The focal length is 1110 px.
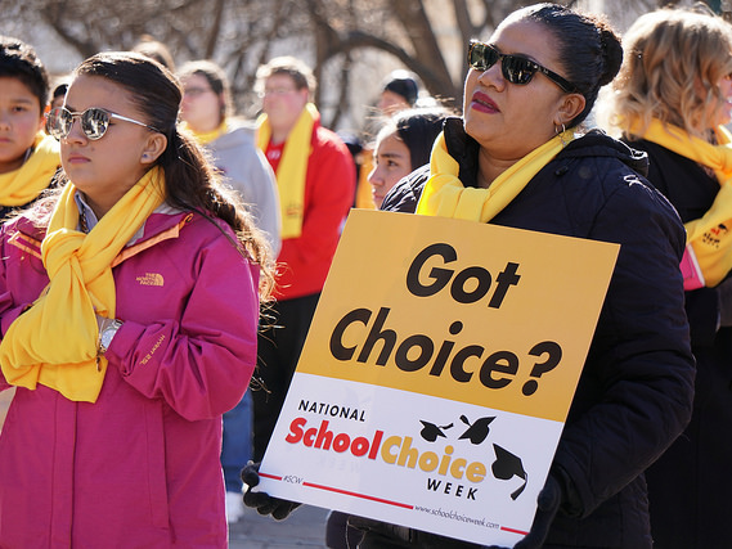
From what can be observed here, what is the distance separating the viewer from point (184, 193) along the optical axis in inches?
120

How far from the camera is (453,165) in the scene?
2.64 metres

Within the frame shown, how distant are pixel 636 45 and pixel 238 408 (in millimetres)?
3104

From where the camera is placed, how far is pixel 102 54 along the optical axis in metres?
3.07

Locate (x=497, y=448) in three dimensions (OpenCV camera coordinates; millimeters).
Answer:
(266, 353, 2243)

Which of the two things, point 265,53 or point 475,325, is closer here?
point 475,325

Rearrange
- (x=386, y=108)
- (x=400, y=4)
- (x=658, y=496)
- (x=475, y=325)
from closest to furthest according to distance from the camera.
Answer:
(x=475, y=325), (x=658, y=496), (x=386, y=108), (x=400, y=4)

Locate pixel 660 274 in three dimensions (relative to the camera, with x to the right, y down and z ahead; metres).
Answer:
(0.62, 0.00, 2.33)

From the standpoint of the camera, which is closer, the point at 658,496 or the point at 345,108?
the point at 658,496

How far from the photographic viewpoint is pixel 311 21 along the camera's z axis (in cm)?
1563

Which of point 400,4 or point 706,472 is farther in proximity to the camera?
point 400,4

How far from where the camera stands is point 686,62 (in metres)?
3.68

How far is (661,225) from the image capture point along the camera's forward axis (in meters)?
2.39

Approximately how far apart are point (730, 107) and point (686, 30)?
0.35 metres

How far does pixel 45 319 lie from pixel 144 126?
0.61 metres

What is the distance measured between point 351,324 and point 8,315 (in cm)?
100

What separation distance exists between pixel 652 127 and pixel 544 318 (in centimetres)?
156

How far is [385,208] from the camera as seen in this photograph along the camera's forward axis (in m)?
2.90

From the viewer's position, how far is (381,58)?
22232 millimetres

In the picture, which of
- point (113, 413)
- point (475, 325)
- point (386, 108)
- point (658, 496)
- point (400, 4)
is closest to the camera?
point (475, 325)

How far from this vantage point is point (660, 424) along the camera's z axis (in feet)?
7.41

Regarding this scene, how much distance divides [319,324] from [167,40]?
1505 centimetres

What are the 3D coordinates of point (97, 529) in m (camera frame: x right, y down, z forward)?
(-0.67, 0.64, 2.78)
